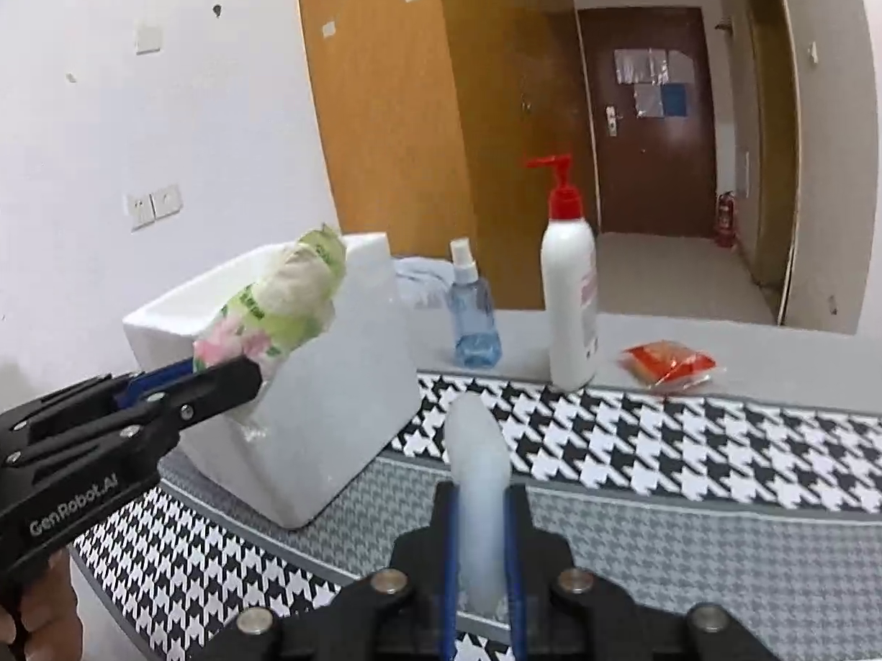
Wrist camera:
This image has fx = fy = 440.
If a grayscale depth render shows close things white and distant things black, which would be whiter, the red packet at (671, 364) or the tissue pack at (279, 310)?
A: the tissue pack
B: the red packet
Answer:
A
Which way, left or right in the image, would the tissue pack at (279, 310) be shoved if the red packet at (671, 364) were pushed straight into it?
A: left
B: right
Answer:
A
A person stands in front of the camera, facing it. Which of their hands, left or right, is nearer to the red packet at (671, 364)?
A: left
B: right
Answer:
A
